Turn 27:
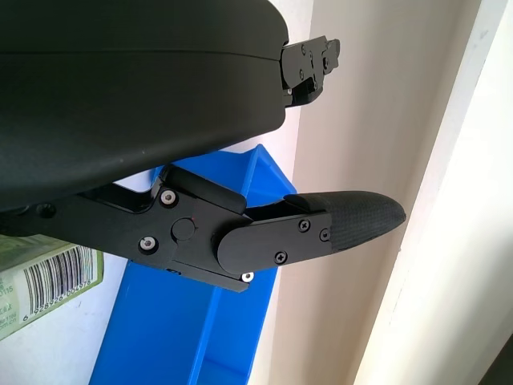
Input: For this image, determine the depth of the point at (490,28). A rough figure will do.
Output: 8 inches
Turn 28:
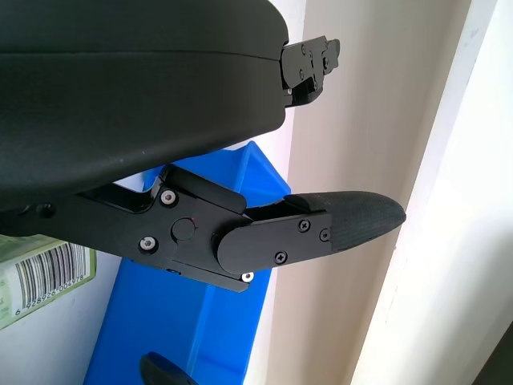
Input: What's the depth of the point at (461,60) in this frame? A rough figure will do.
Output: 9 inches
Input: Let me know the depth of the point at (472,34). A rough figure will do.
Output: 8 inches
